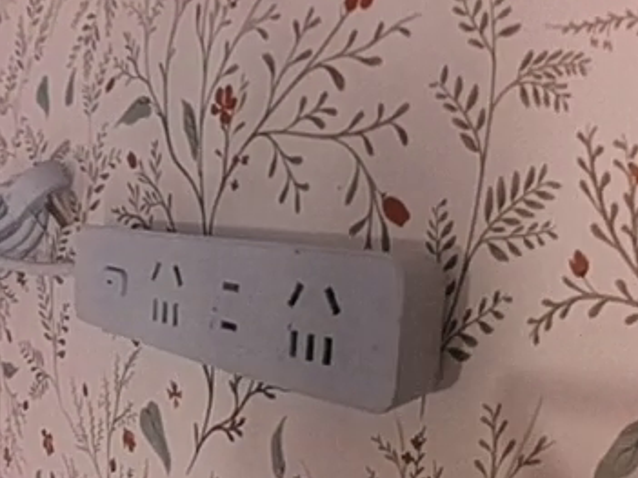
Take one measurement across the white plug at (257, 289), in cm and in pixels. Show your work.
Actual size: about 4.2 cm
Edge pixels: (251, 377), (261, 243)
Size in pixels = sqrt((261 - 251)^2 + (377 - 243)^2) = 134 px
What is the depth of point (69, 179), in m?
0.33
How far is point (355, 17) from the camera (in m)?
0.20
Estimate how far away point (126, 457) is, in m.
0.29
